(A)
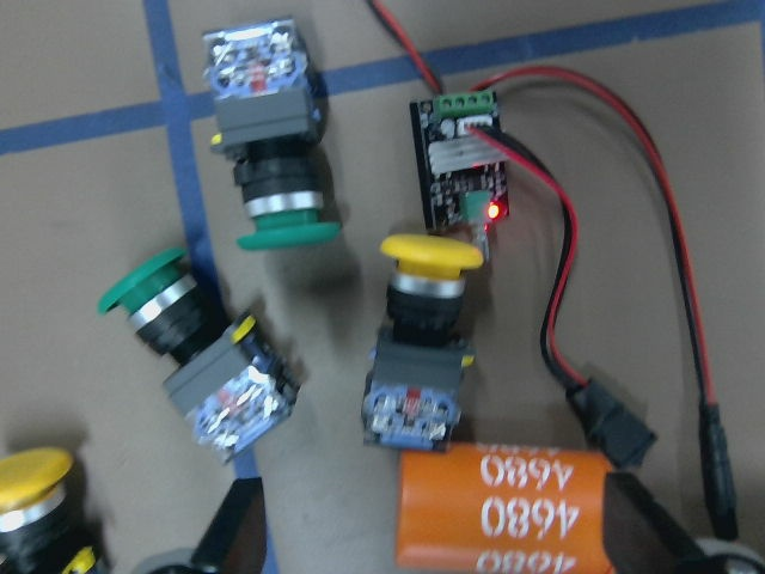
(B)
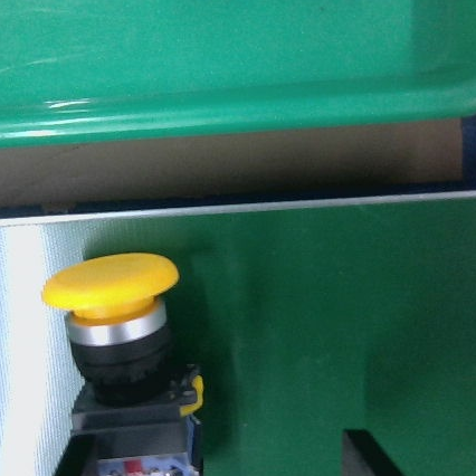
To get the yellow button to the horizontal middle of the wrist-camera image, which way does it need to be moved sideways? right
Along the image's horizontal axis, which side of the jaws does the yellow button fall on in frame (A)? left
